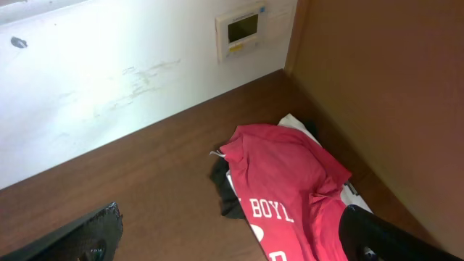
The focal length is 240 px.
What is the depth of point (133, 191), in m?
0.585
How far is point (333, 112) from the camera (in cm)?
67.4
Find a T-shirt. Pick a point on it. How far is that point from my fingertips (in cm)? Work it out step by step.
Where the fingertips would meet: pixel (229, 216), depth ≈ 9.5 cm
T-shirt: pixel (288, 177), depth ≈ 57.4 cm
Ahead = object depth - fingertip depth = 57.4 - 9.5 = 47.9 cm
Right of the fingertips ≈ 14.4 cm
Down from the fingertips ≈ 8.0 cm
Total distance = √(ahead² + right² + down²) = √(47.9² + 14.4² + 8.0²) = 50.7 cm
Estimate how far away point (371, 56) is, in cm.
50.0
